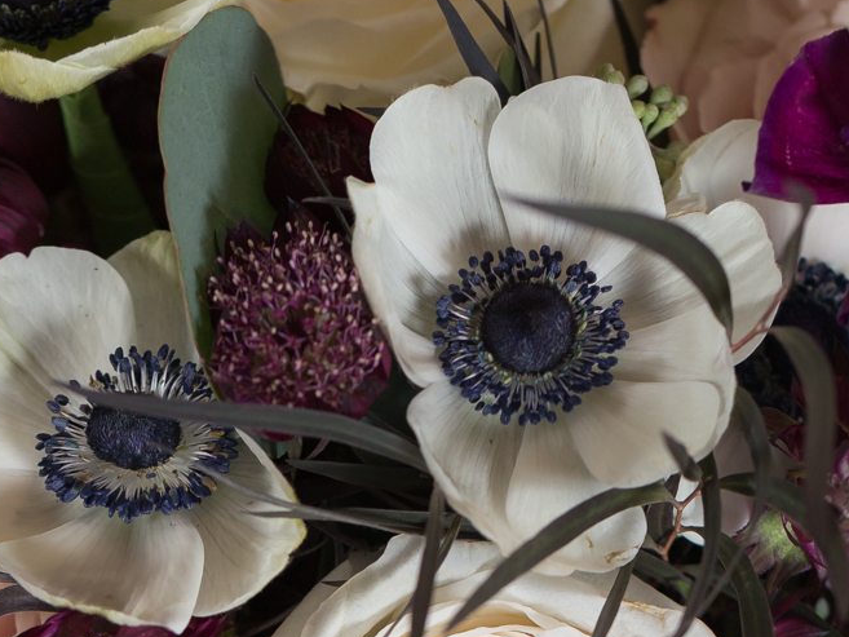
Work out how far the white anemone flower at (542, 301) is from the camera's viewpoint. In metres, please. It's roughly 0.346 metres from the lens.
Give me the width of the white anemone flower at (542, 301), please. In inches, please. 2.7 inches
